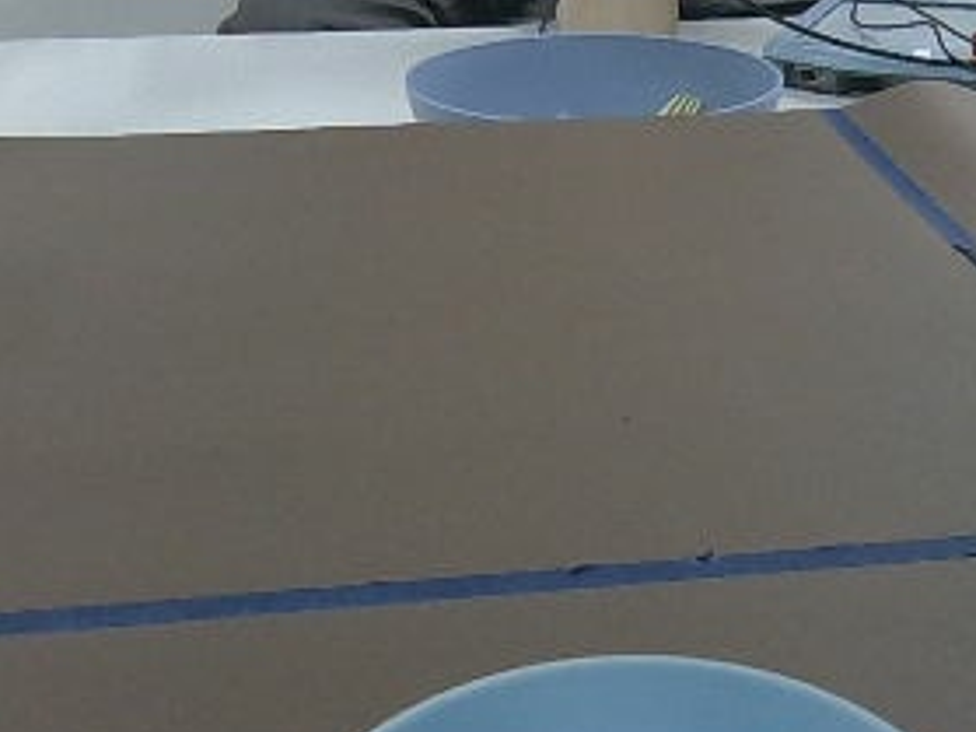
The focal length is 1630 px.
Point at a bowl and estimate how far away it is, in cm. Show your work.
Pixel: (522, 78)
Edge pixels: (407, 80), (777, 70)
Span in the image = sqrt((777 - 407)^2 + (80 - 70)^2) = 370 px
Real span ≈ 20.0 cm
Depth = focal length * real span / span in the image = 1630 * 20.0 / 370 = 88.1 cm
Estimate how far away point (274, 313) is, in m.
0.533
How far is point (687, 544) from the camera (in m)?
0.397
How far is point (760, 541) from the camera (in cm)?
39.9
